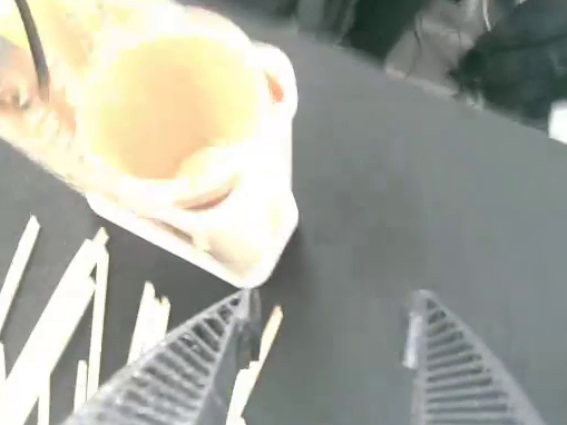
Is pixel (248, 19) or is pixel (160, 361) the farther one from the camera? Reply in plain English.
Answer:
It would be pixel (248, 19).
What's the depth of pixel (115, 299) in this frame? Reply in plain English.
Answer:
Estimated at 323 mm.
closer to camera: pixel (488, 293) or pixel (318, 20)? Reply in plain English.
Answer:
I'd say pixel (488, 293).
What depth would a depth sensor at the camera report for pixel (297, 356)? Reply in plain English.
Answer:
Approximately 316 mm.
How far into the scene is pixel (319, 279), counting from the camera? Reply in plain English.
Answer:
338 mm, roughly.
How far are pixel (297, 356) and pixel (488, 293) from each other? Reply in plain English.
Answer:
Roughly 138 mm in a straight line.
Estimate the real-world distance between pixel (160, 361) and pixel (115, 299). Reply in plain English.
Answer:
239 mm or so.
